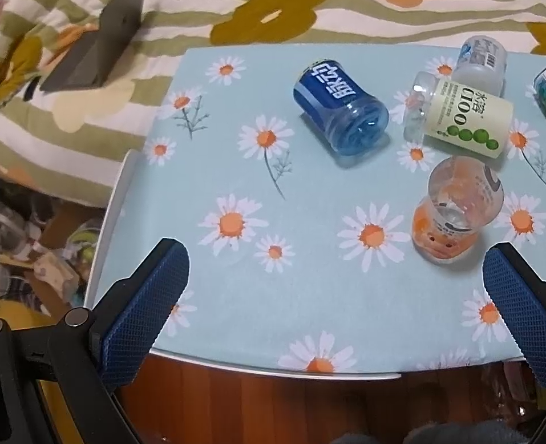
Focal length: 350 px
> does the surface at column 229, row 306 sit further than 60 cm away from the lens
no
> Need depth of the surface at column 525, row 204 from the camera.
29.2 cm
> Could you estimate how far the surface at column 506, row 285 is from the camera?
8.7 cm
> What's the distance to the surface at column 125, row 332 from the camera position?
8.3 cm
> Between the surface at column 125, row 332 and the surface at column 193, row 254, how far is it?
25.5 cm
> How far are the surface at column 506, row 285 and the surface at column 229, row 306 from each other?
25.3 cm
